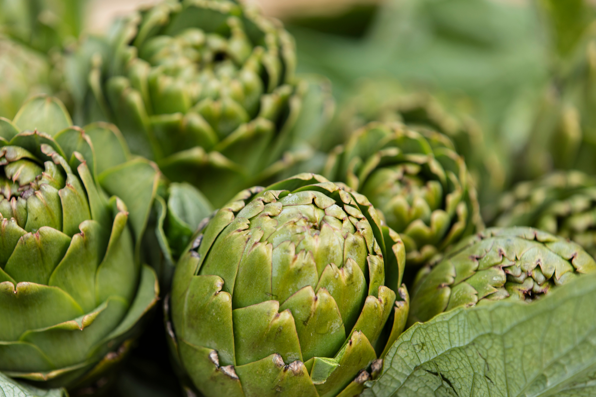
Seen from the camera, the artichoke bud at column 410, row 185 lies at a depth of 37 cm.
